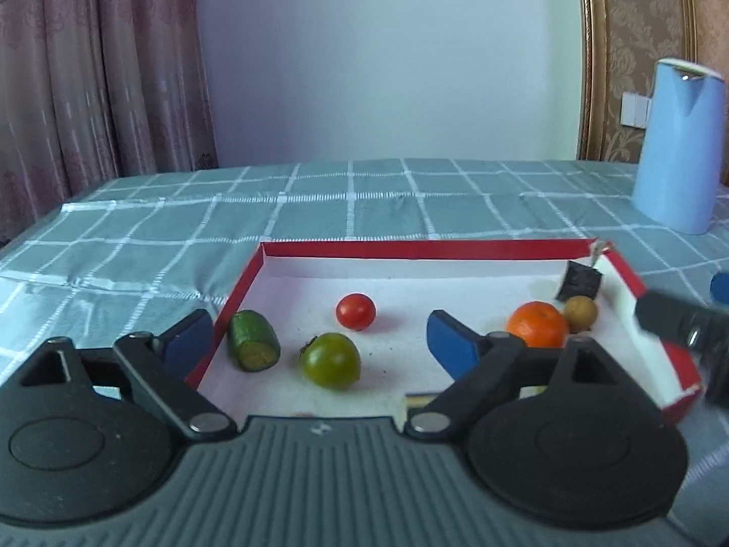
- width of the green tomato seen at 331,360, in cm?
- 3.7 centimeters.
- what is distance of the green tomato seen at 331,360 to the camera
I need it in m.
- 0.208 meters.
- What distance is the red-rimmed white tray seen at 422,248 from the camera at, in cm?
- 31.1 centimeters.
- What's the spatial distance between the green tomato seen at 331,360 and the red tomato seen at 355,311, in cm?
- 5.6 centimeters.
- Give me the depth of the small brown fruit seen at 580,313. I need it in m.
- 0.225 meters.
